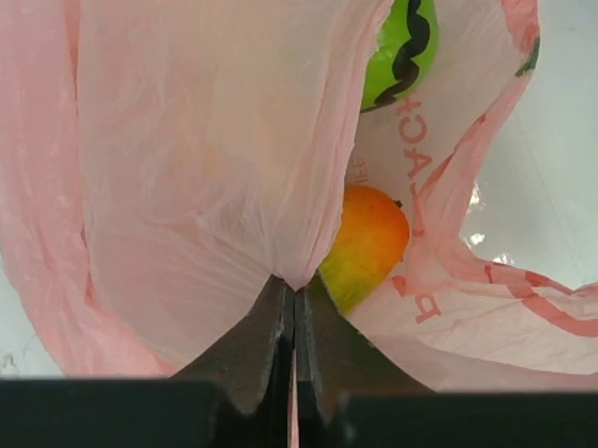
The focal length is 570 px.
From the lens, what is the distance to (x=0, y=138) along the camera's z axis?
10.83 inches

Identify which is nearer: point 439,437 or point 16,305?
point 439,437

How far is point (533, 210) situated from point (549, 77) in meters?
0.080

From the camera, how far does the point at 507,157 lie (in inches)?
13.24

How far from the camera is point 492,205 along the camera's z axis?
338mm

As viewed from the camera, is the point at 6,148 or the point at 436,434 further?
the point at 6,148

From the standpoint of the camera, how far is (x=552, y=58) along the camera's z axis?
0.332 metres

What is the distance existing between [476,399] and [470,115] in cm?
30.7

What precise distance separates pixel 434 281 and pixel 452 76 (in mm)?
115

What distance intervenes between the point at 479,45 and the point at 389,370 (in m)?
0.272

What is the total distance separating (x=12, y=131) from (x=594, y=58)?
0.324m

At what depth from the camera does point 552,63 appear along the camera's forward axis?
1.091 feet

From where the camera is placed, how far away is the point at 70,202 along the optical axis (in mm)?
269

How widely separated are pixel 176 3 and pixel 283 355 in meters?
0.187

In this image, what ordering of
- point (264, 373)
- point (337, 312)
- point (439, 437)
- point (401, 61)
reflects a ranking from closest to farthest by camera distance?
point (439, 437) → point (264, 373) → point (337, 312) → point (401, 61)

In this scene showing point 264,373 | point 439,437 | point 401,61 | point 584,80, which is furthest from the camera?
point 584,80

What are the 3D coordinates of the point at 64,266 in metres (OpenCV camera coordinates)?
(-0.114, 0.020, 0.276)

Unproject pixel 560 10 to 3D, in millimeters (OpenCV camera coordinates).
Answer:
(155, -126, 330)

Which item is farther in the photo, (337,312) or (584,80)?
(584,80)

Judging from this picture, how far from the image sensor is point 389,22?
0.256 m

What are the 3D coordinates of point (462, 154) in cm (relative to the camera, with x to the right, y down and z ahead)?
(9.0, -3.9, 31.4)

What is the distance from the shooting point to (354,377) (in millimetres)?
81

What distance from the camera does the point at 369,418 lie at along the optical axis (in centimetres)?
3.4
